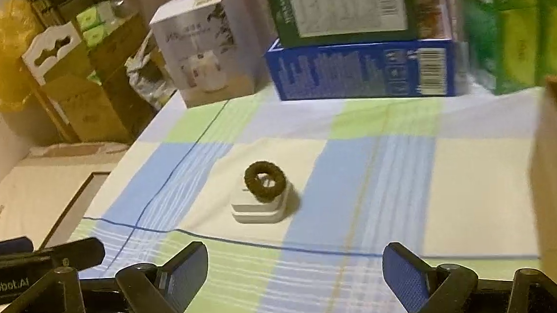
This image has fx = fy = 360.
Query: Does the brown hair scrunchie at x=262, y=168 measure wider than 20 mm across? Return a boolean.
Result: True
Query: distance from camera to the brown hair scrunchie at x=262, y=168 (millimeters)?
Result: Approx. 400 mm
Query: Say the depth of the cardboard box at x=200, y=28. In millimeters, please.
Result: Approx. 541 mm
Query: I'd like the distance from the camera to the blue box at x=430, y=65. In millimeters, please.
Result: Approx. 464 mm
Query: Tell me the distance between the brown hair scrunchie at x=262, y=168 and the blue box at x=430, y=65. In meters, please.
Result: Approx. 0.270 m
